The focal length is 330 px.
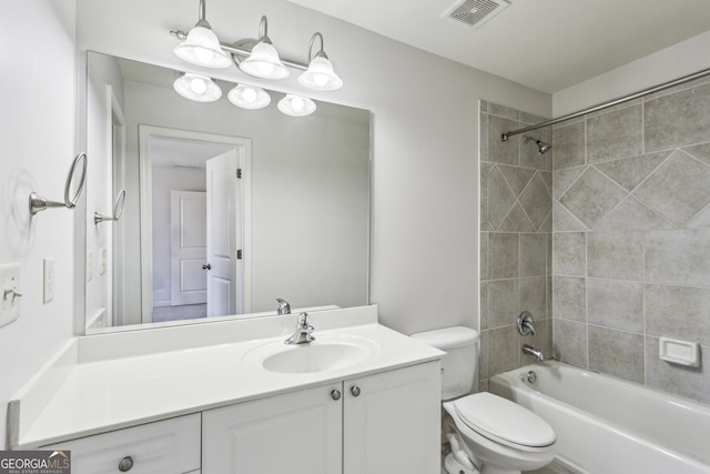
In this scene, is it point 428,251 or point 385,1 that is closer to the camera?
point 385,1

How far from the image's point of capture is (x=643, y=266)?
1.98 meters

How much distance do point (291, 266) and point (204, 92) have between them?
0.82 metres

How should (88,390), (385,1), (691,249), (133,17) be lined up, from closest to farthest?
1. (88,390)
2. (133,17)
3. (385,1)
4. (691,249)

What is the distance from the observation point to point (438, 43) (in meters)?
1.82

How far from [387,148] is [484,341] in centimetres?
132

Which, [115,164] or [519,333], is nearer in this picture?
[115,164]

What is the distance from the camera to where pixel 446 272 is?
76.4 inches

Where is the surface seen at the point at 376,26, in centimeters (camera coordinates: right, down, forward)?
(11, -106, 166)

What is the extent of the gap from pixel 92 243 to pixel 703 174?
2.88 m

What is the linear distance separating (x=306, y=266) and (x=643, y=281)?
200 centimetres

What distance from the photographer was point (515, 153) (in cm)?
223

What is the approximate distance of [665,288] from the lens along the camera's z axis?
1890mm

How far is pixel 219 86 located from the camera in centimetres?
137

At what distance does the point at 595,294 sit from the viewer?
2205 millimetres

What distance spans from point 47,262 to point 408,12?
1.71m

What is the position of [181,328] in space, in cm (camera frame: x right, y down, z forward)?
(-68, 35, 129)

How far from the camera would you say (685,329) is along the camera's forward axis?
181cm

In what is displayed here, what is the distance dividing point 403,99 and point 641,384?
219cm

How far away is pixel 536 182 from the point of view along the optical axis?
7.68 feet

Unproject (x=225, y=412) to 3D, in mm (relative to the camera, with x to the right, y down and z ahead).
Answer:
(-347, 470, 886)

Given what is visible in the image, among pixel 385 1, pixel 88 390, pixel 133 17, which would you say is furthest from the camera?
pixel 385 1

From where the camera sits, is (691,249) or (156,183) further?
(691,249)
